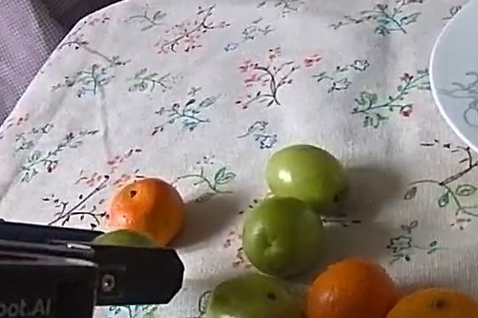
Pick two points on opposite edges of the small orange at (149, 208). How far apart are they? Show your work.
Real size ~ 3.2 cm
Edge pixels: (114, 195), (183, 221)
Apparent size = sqrt((183 - 114)**2 + (221 - 195)**2) = 74 px
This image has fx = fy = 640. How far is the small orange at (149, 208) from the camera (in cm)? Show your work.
Distance from the camera = focal length * real size / apparent size = 640 * 3.2 / 74 = 27.7 cm
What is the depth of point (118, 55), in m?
0.43
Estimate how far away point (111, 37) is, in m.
0.45
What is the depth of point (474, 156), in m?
0.26
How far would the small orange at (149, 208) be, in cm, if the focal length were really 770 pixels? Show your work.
Distance from the camera = focal length * real size / apparent size = 770 * 3.2 / 74 = 33.3 cm
